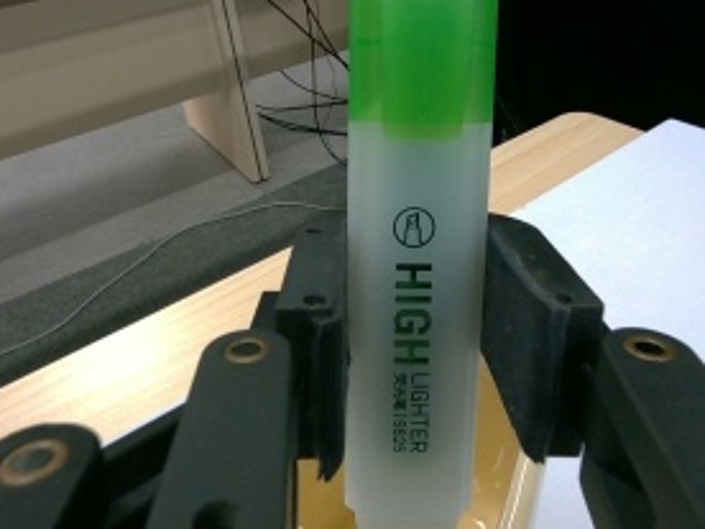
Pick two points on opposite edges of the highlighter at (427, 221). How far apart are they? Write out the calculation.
Real size: about 2.2 cm
Opposite edges: (348, 221), (486, 222)
Size in pixels = sqrt((486 - 348)^2 + (222 - 221)^2) = 138 px
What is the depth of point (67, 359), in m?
0.35
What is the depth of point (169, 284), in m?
1.43
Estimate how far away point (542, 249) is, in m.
0.09
